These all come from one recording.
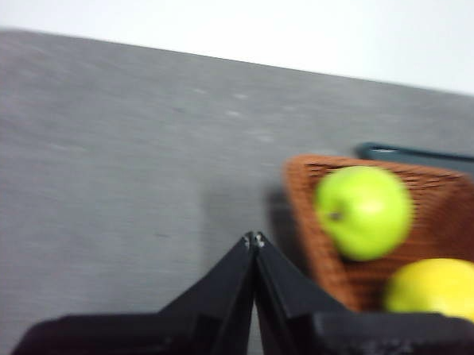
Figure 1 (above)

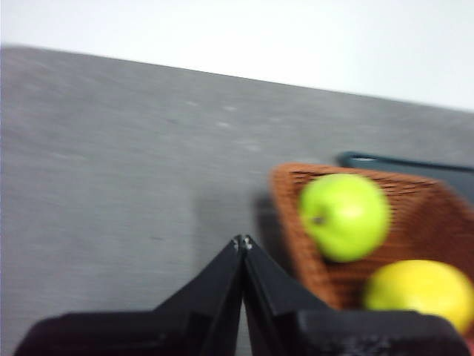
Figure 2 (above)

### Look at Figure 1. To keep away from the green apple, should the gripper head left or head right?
left

